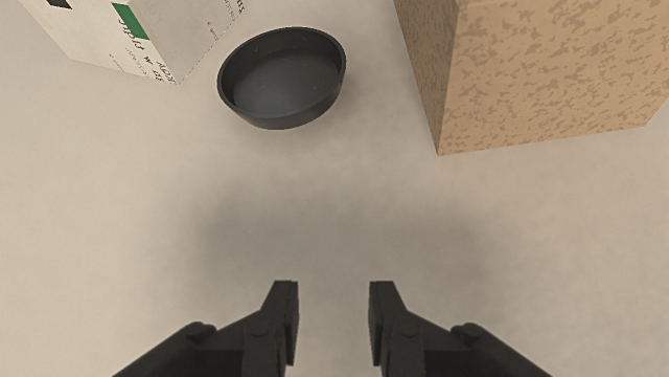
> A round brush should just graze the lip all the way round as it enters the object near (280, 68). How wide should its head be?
7.2 cm
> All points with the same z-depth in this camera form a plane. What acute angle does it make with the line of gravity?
57 deg
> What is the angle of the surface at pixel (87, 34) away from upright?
0 deg
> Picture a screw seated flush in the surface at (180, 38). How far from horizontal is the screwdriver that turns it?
0 deg
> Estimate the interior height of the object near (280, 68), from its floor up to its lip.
1.1 cm
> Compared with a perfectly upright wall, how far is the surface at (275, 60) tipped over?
90 deg
